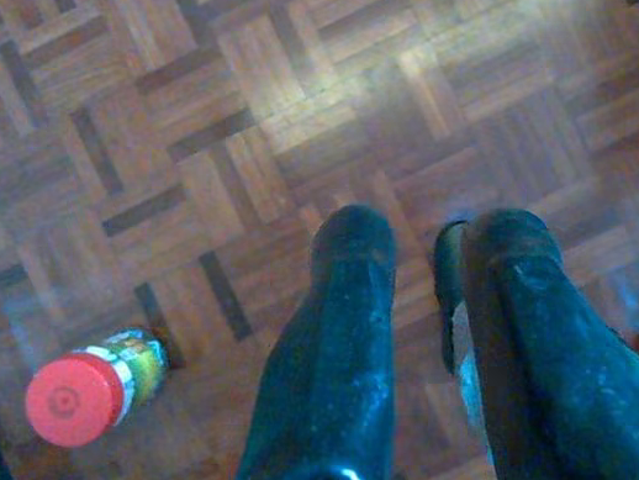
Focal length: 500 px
(1) Looking at the picture, what's the actual width of the red-capped jar? Use a full sentence.
Solution: The red-capped jar has a width of 9.8 centimeters.
(2) Camera distance of the red-capped jar? Use a full sentence.
Solution: From the lens, the red-capped jar is about 55.8 centimeters away.
